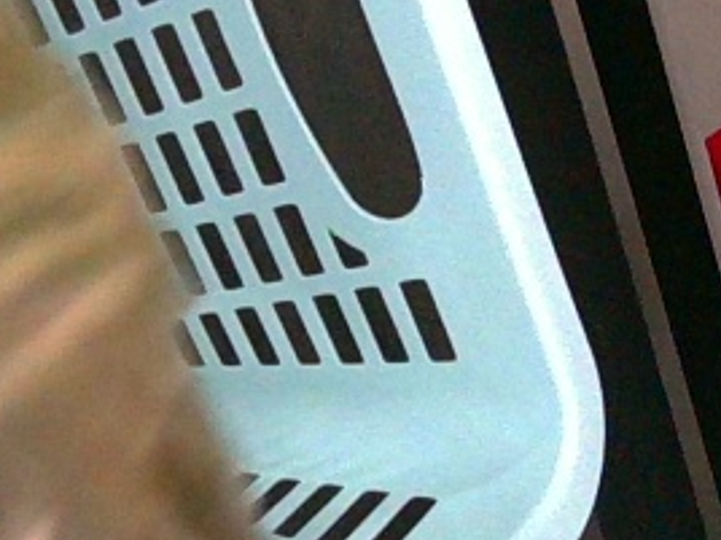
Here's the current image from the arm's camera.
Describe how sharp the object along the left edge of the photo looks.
It is blurry and out of focus.
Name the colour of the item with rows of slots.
Light blue
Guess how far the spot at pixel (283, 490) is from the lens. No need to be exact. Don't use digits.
Thirty centimetres.
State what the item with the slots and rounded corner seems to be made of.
Plastic
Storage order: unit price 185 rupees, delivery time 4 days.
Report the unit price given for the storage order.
The unit price is 185 rupees.
